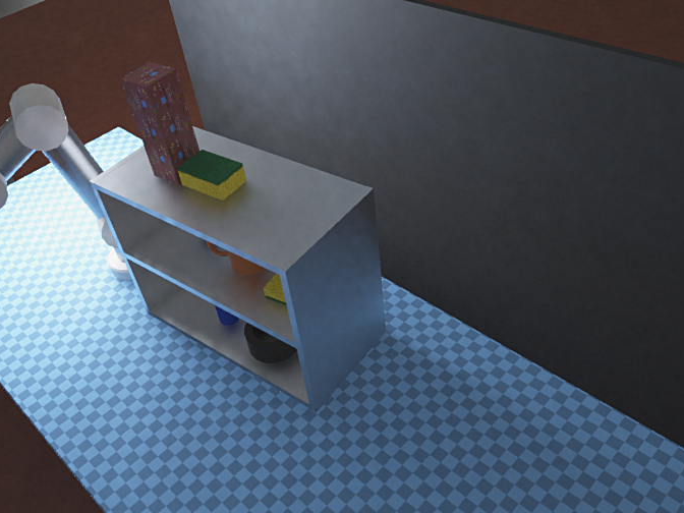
Q: Pick the nearer of point (191, 296) and the sponge at (212, 174).
A: The sponge at (212, 174).
Q: what depth is point (524, 335) at
[metres] Roughly is fine.
A: About 1.8 m.
Q: Which of point (212, 218) and point (275, 381) is the camera farther from?
A: Point (275, 381).
Q: Can you see whether point (522, 426) or point (75, 358) is farther from the camera?
A: Point (75, 358).
Q: camera to point (15, 264) distance pls
[metres] Roughly is fine.
A: About 1.7 m.
